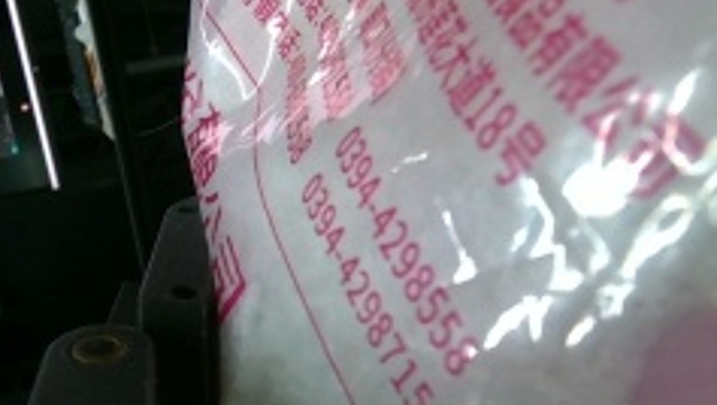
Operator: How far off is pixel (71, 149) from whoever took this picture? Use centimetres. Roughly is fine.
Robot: 173 centimetres
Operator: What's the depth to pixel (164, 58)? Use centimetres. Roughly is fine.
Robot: 172 centimetres
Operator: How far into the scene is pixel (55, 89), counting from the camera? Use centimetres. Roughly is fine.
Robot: 167 centimetres
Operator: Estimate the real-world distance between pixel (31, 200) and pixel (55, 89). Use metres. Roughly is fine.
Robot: 0.33 metres
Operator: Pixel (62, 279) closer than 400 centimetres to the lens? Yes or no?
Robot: yes
